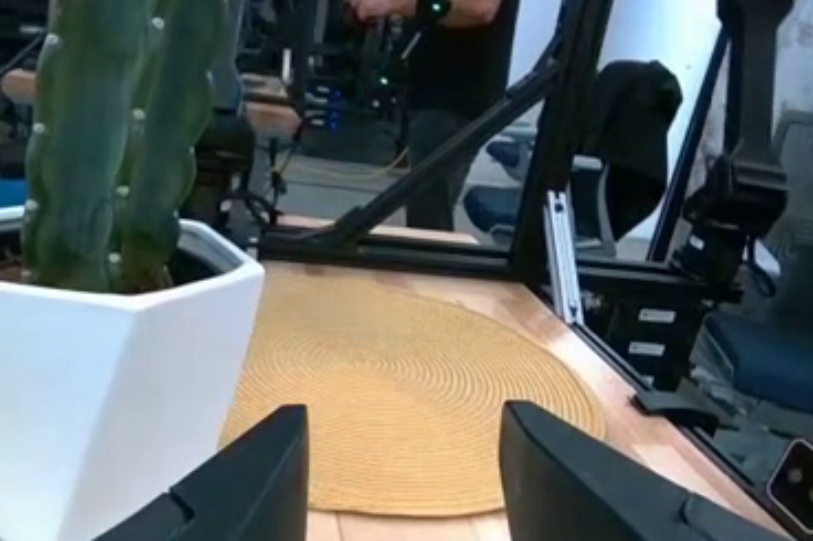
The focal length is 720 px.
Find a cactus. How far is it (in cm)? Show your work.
Pixel: (135, 34)
Edges: (37, 80), (210, 108)
Apparent size = sqrt((210 - 37)^2 + (108 - 80)^2) = 175 px
Actual size ≈ 6.2 cm
Distance = focal length * actual size / apparent size = 720 * 6.2 / 175 = 25.5 cm
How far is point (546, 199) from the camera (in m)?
0.784
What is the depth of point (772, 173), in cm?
80.0
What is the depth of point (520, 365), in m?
0.615
